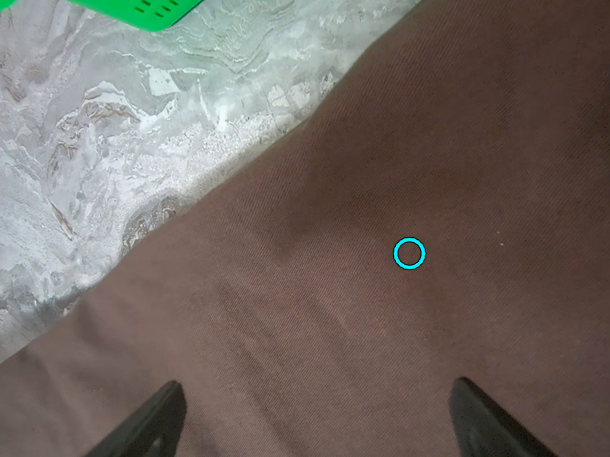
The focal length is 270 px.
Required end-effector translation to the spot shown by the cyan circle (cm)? Right 5.2 centimeters, up 1.5 centimeters, forward 6.6 centimeters.
